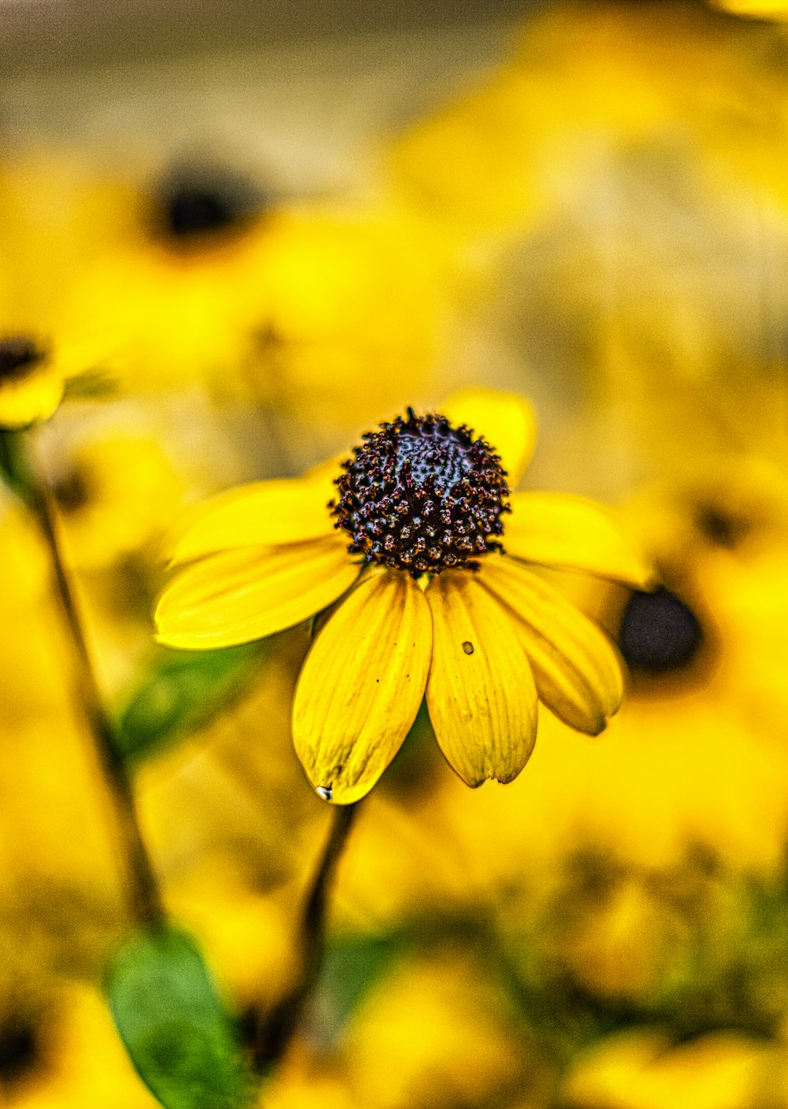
Does the width of the yellow flower at (413, 597) exceed 3 inches? Return JSON.

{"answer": false}

The yellow flower at (413, 597) — depth, in inches? Round it. Return JSON.

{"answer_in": 6}

Work out how far the flower stem at (309, 946) is from the camera's viewpoint. (Unit: inches) Round it. Return JSON.

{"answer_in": 6}

Before I pick it up, is the yellow petal at (362, 685) wider than 0.92 inches? Return JSON.

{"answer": false}

From the camera, how far is the dark brown disc florets at (423, 497), in inches? Round it. Return JSON.

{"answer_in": 6}

